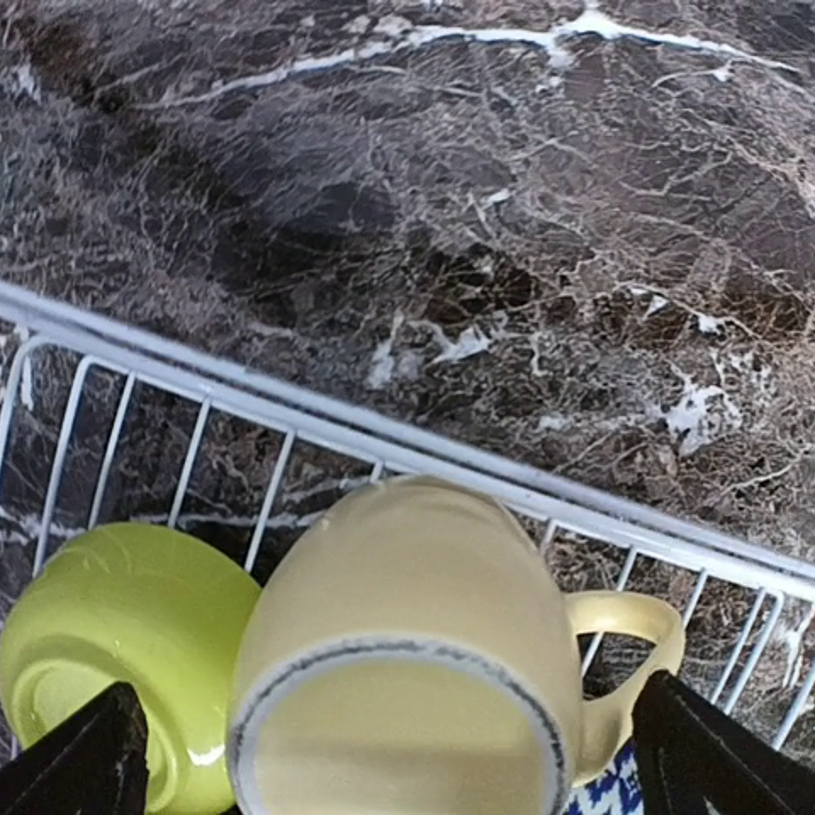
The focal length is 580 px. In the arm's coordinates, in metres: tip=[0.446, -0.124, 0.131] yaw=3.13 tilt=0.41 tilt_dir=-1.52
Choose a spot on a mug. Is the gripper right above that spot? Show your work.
Mug: pixel (410, 671)
Where the gripper would land: (392, 718)
Error right in the picture ~ 0.003 m
Error up in the picture ~ 0.016 m
Picture right, in the arm's axes = (cos(yaw), sin(yaw)) = (cos(3.13), sin(3.13)) = (-1.000, 0.012)
Picture up, in the arm's axes = (-sin(yaw), cos(yaw)) = (-0.012, -1.000)
Move = error right * picture right + error up * picture up = 0.003 * (-1.000, 0.012) + 0.016 * (-0.012, -1.000) = (-0.003, -0.016) m
Target = tip + move = (0.446, -0.124) + (-0.003, -0.016) = (0.443, -0.140) m
Length of the move = sqrt((-0.003)**2 + (-0.016)**2) = 0.016 m
Lined up (within 0.02 m)? 0.016 < 0.02, so yes
